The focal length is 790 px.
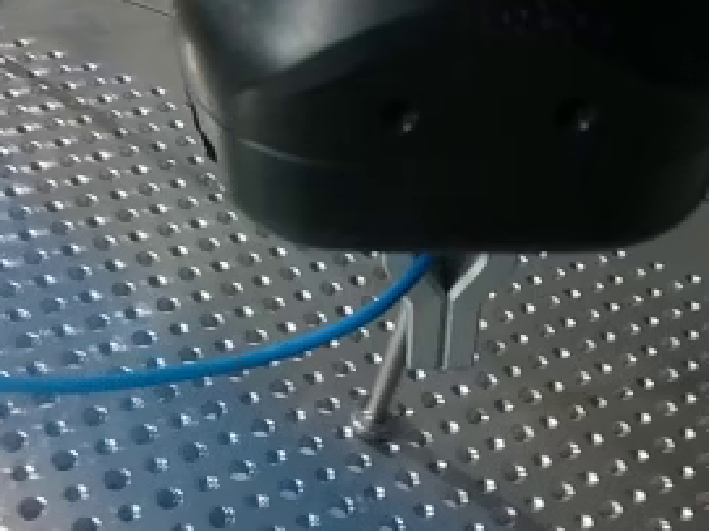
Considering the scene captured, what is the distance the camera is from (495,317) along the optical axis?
37.0 centimetres

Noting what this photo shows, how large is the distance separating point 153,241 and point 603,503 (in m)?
0.224

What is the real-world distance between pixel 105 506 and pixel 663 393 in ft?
0.789

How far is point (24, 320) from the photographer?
1.064ft

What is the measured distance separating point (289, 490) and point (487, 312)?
0.423 ft

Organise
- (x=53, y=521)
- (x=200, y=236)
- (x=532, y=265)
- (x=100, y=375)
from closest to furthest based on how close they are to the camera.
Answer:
1. (x=53, y=521)
2. (x=100, y=375)
3. (x=200, y=236)
4. (x=532, y=265)

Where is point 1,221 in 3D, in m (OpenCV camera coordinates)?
(-0.155, -0.019, 0.358)

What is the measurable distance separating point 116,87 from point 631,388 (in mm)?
303

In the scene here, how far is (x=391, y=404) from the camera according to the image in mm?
326

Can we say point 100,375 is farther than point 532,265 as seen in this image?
No

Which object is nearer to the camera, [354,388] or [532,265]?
[354,388]

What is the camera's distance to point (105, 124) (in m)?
0.412

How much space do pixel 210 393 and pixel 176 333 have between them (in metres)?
0.036

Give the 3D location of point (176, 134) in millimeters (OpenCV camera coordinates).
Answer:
(-91, -67, 416)

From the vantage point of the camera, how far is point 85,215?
367 millimetres

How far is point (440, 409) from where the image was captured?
328 millimetres

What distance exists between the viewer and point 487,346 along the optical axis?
359 millimetres

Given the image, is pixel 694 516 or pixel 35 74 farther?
pixel 35 74

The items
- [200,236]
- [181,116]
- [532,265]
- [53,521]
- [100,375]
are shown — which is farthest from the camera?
[181,116]

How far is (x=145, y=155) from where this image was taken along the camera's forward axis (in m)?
0.402

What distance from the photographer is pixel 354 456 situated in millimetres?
309

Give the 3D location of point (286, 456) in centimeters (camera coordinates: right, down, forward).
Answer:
(-2.6, 7.3, 30.2)

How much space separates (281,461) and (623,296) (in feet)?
0.638
